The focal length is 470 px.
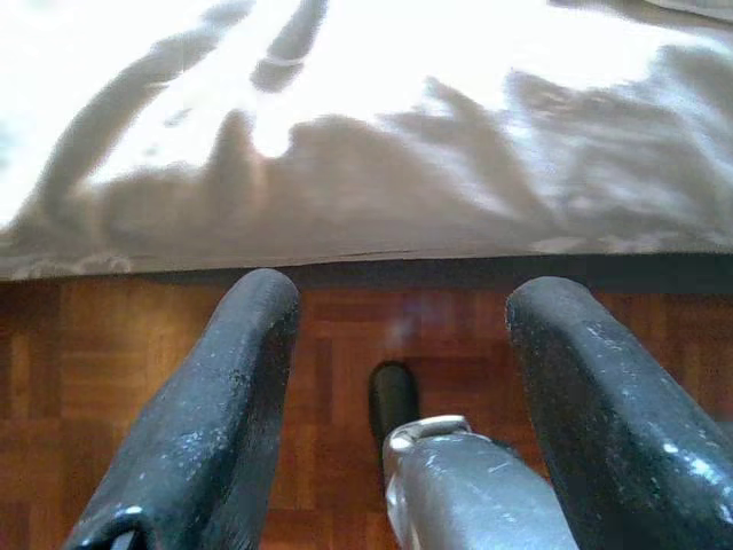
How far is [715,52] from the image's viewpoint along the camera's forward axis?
219 mm

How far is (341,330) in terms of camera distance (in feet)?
2.39

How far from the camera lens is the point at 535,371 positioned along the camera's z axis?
9.1 cm

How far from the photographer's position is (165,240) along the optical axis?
26.1 centimetres

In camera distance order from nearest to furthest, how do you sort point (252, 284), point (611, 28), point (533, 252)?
point (252, 284), point (611, 28), point (533, 252)

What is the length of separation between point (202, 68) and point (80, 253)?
13.0cm

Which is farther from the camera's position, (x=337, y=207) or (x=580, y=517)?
(x=337, y=207)

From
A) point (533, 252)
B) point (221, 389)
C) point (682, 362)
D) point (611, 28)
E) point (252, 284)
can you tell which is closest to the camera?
point (221, 389)

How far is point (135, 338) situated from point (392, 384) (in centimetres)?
42.3

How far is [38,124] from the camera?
0.799ft

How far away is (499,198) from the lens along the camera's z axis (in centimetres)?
24.5

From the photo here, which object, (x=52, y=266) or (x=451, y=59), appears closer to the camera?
(x=451, y=59)

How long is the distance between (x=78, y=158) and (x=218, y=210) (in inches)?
3.16

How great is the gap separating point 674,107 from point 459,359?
0.55 meters

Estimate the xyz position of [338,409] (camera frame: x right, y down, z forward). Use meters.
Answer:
(-0.050, 0.216, 0.729)

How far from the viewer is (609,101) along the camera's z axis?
0.742 feet

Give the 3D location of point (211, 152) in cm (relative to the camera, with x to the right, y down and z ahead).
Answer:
(-8.3, -6.4, 23.7)

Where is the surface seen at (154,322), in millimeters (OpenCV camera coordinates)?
(-351, 77, 736)

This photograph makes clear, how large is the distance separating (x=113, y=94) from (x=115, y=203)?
5.8 cm

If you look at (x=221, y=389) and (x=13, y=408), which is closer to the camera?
(x=221, y=389)

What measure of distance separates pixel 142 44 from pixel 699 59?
11.20 inches

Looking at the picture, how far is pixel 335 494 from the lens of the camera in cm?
72.6

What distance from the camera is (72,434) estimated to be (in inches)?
29.27
